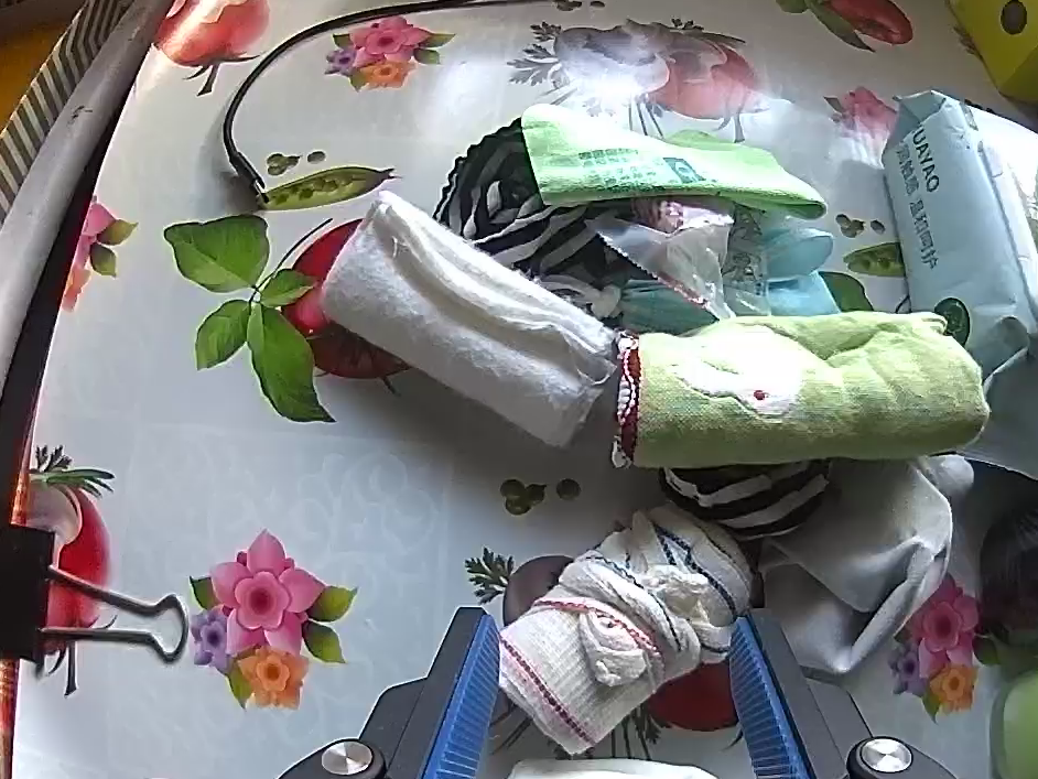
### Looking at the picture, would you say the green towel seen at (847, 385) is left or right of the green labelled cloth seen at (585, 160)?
right

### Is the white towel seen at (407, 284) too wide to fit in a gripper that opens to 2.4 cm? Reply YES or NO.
YES

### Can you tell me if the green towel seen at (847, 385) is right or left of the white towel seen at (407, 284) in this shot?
right

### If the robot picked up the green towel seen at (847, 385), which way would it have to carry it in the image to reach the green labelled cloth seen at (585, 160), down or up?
up

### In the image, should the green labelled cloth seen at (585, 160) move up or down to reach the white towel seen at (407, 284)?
down

